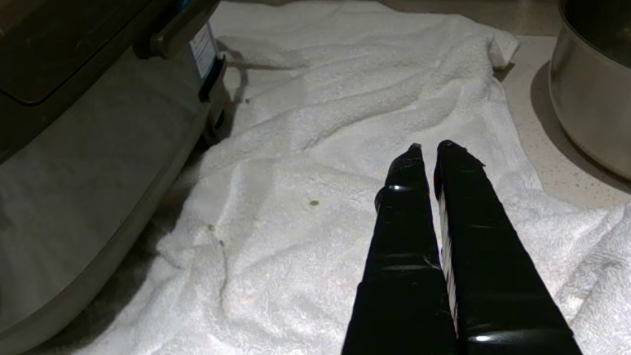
Operator: Is it more than 11 in from the camera to pixel (x=310, y=239)? Reply YES or NO.
Robot: YES
Operator: need distance pixel (x=236, y=113) to pixel (x=550, y=122)
Round it.
Robot: About 12 in apart.
Operator: Depth reading at pixel (x=550, y=122)? Round it.
Robot: Looks like 19 in.
Operator: Depth of pixel (x=164, y=354) from the viewer? Round it.
Robot: Roughly 14 in.
Operator: Camera distance of pixel (x=271, y=118)? Round it.
Robot: Depth: 20 in.
Operator: Estimate how far from the lens pixel (x=316, y=339) is. Round it.
Robot: The camera is 13 in from pixel (x=316, y=339).
Operator: Which one's nearer, pixel (x=18, y=114) or pixel (x=236, y=113)?
Robot: Pixel (x=18, y=114) is the nearer one.
